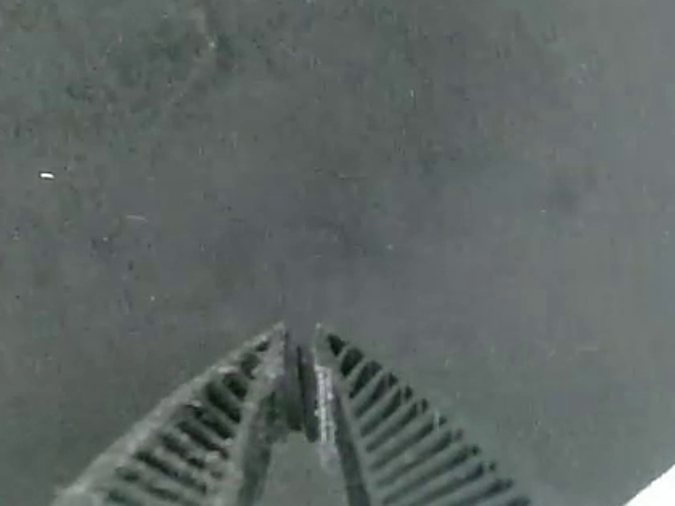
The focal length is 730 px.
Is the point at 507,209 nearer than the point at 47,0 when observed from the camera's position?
No

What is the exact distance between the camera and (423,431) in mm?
100

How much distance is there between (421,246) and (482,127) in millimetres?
45

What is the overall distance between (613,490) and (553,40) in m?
0.160

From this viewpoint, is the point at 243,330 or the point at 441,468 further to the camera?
the point at 243,330

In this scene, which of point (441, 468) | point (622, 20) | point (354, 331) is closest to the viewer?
point (441, 468)

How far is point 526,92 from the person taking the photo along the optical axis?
24.2 centimetres

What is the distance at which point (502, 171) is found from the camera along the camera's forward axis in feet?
0.784

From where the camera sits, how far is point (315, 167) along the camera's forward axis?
0.702 ft

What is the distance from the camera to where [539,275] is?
24.6 centimetres

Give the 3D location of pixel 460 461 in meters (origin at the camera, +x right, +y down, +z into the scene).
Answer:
(0.016, 0.027, 0.095)

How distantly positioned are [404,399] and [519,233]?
5.77 inches

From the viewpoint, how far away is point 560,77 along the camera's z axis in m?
0.247

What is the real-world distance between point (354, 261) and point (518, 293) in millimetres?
61

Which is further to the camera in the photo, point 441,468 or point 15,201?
point 15,201

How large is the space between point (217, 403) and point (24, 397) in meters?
0.099

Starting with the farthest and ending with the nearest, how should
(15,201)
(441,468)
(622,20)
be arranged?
(622,20), (15,201), (441,468)

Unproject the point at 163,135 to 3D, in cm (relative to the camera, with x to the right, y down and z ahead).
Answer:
(-4.7, -3.1, 19.7)

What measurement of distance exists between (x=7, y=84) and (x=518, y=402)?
0.179 m

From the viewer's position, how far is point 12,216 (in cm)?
18.4

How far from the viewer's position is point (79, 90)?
7.44 inches

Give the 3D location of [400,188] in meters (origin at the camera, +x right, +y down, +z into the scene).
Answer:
(0.020, -0.020, 0.225)

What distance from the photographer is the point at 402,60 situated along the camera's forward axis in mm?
224
